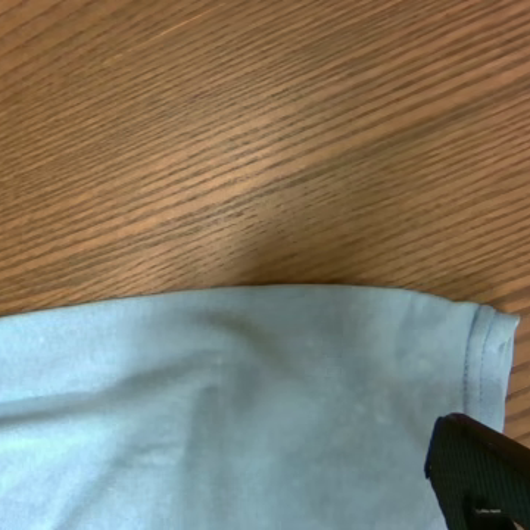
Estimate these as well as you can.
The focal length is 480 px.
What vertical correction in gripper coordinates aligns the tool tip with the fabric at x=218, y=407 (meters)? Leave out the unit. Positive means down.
0.084
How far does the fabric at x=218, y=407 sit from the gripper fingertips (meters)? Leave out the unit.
0.135
